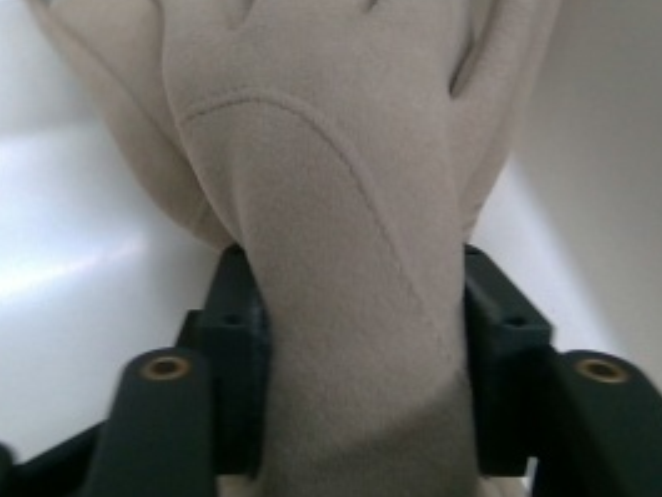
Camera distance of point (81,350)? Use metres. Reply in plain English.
Along the camera's viewing axis, point (81,350) is 0.157 m out.

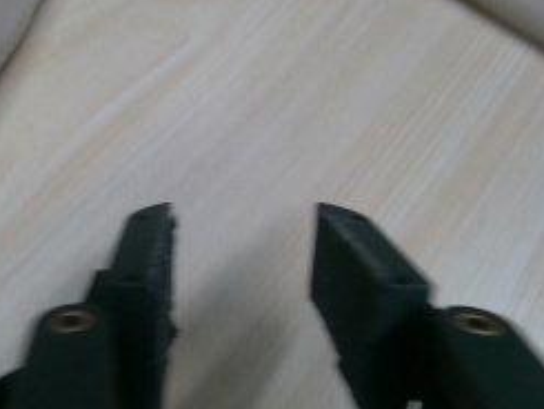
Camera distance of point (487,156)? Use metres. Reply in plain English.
Along the camera's viewing axis, point (487,156) is 0.164 m out.

